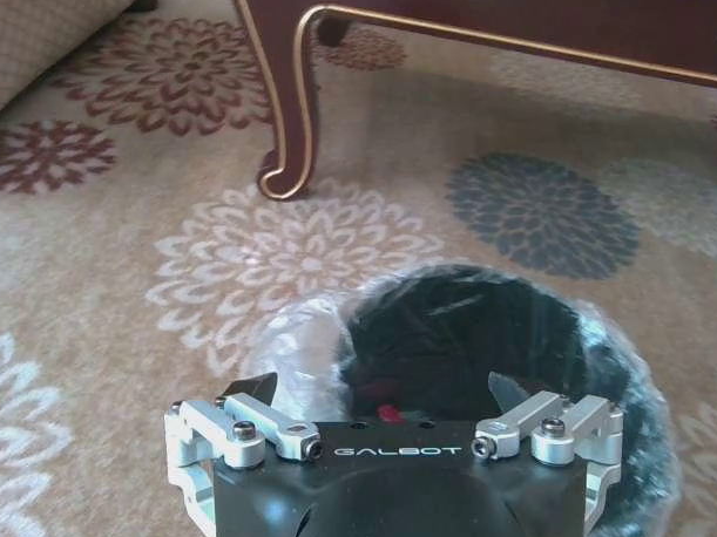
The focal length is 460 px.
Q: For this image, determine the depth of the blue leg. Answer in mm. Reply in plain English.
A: There isn't a blue leg in this view.
